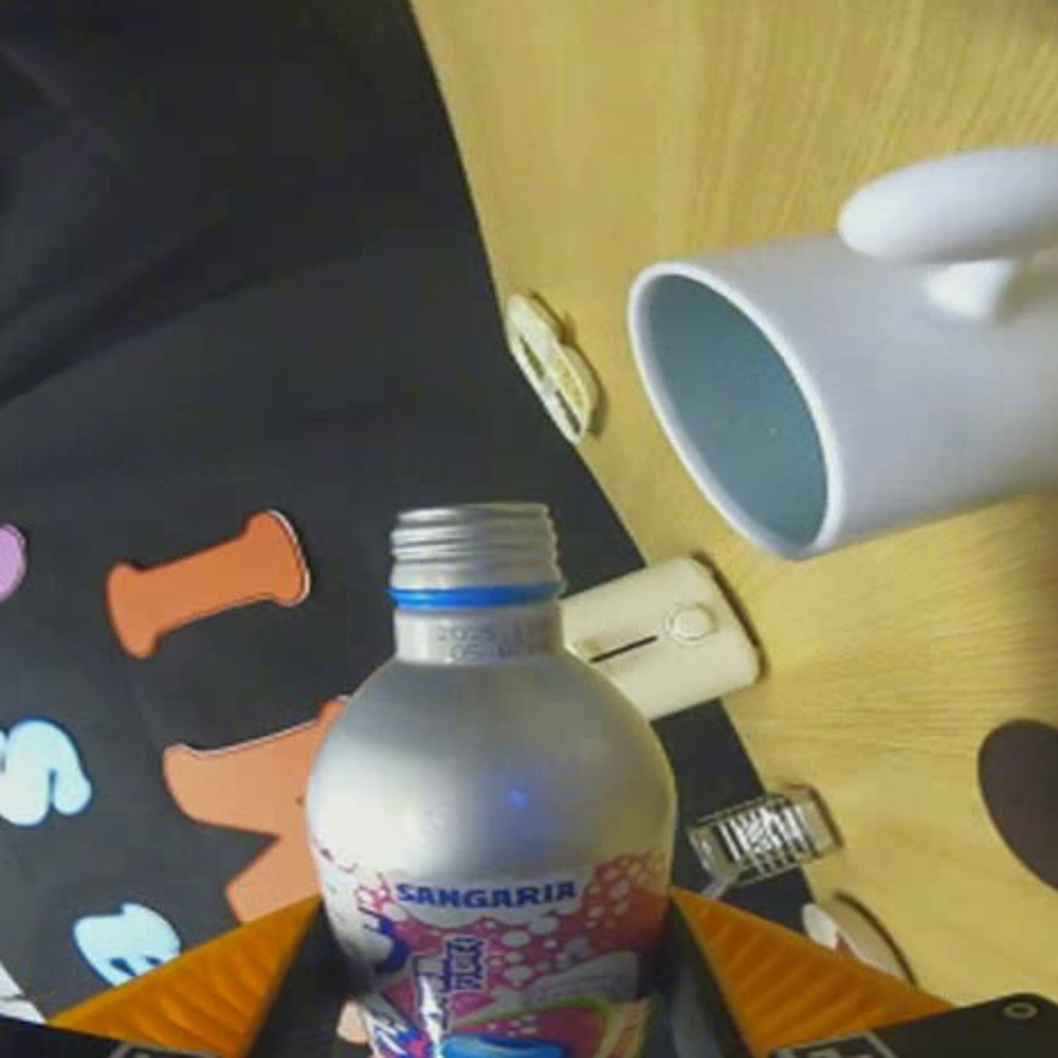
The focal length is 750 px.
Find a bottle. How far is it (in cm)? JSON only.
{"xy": [491, 796], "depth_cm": 9.9}
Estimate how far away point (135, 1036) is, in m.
0.081
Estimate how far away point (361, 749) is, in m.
0.108
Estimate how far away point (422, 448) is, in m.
0.847
